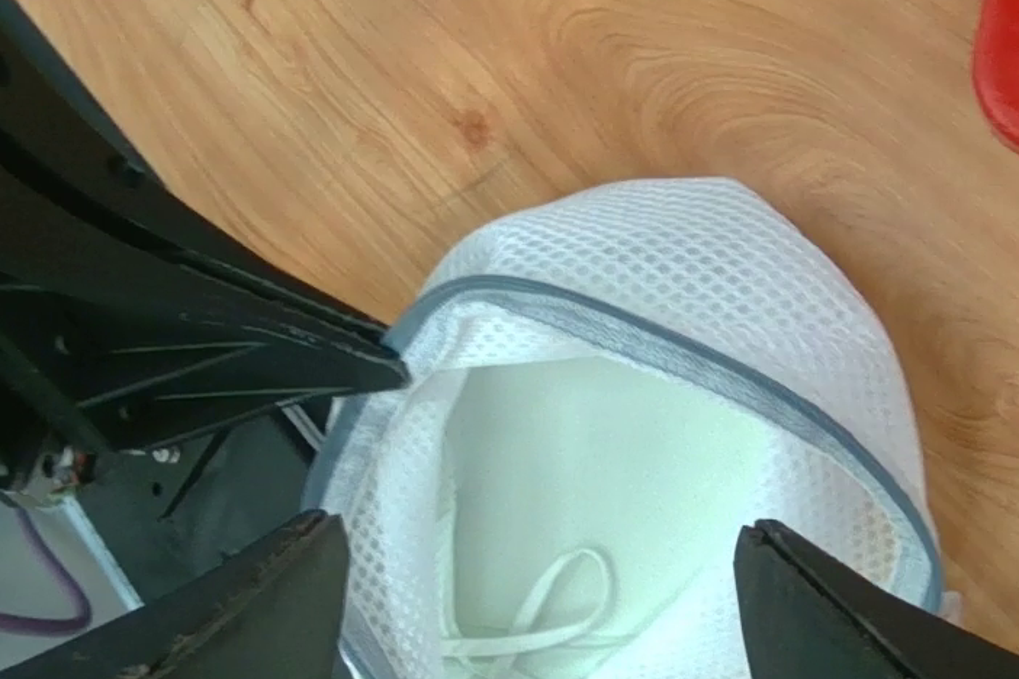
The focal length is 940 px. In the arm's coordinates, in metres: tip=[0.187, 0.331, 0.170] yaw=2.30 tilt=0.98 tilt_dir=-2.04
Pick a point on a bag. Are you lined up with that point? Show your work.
Bag: pixel (651, 404)
Where the gripper would land if it went straight down: (788, 481)
Error right in the image ≈ -0.034 m
Error up in the image ≈ 0.024 m
Image right, in the arm's axes = (cos(yaw), sin(yaw)) = (cos(2.30), sin(2.30)) = (-0.666, 0.746)
Image up, in the arm's axes = (-sin(yaw), cos(yaw)) = (-0.746, -0.666)
Move = error right · image right + error up · image up = -0.034 · (-0.666, 0.746) + 0.024 · (-0.746, -0.666) = (0.005, -0.041) m
Goal = tip + move = (0.187, 0.331) + (0.005, -0.041) = (0.192, 0.290) m
Length of the move = √(0.005² + (-0.041)²) = 0.041 m
Lined up (within 0.02 m)? 0.041 ≥ 0.02, so no
